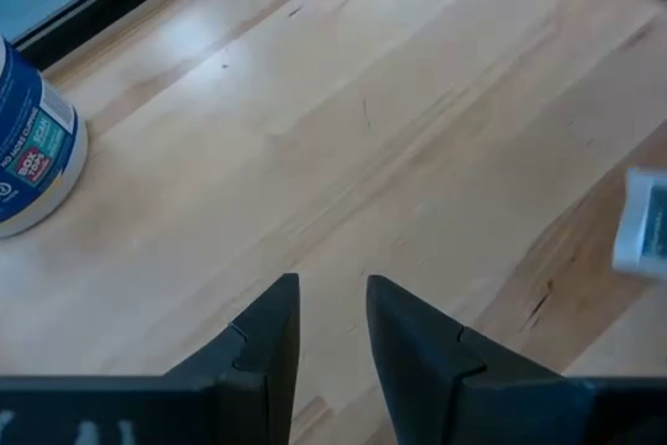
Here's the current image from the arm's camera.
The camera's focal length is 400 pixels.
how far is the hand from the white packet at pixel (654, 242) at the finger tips ~0.156 m
